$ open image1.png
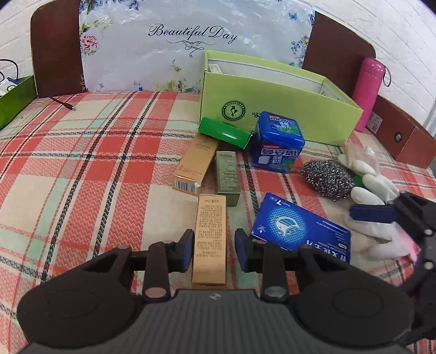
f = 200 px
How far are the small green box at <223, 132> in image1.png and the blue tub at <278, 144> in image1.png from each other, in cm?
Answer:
roughly 6.5 cm
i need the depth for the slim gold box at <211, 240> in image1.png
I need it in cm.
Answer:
roughly 13.7 cm
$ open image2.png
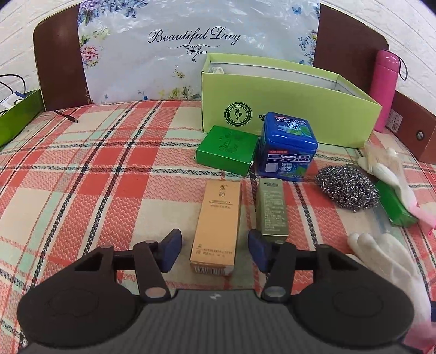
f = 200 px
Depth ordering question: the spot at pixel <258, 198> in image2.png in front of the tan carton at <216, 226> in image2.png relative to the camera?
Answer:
no
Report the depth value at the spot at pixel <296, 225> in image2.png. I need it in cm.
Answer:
roughly 17.6 cm
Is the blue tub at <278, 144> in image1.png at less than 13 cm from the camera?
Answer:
no
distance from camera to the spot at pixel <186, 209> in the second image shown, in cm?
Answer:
roughly 18.4 cm
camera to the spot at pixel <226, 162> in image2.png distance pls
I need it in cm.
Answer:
roughly 21.5 cm
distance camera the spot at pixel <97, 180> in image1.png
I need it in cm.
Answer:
roughly 20.3 cm
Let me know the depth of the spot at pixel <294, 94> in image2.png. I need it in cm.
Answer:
roughly 22.4 cm
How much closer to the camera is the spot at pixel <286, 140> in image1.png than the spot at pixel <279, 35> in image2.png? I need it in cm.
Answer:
7.4 cm
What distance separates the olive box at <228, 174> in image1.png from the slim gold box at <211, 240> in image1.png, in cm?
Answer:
roughly 8.6 cm
